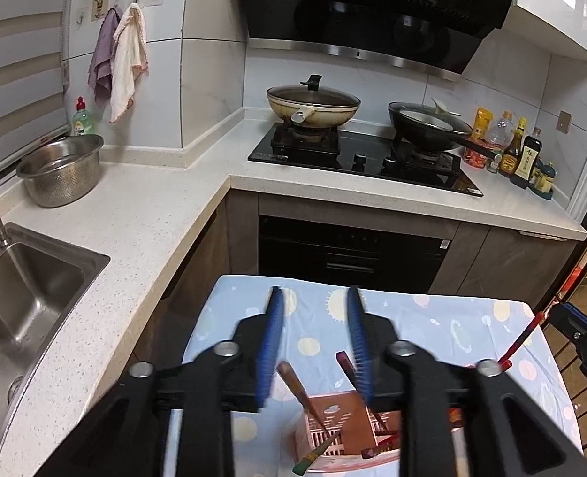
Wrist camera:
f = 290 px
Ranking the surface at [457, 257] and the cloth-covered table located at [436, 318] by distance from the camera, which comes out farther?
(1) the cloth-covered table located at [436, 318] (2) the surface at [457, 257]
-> 2
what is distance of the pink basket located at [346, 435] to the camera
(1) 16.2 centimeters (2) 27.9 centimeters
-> 2
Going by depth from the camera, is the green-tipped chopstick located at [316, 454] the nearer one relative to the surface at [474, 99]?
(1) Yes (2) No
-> 1
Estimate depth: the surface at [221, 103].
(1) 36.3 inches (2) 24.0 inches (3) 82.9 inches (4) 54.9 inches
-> 1
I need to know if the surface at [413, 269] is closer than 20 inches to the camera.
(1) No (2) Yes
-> 1
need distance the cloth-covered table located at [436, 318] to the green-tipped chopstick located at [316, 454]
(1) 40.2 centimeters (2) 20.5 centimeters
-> 1
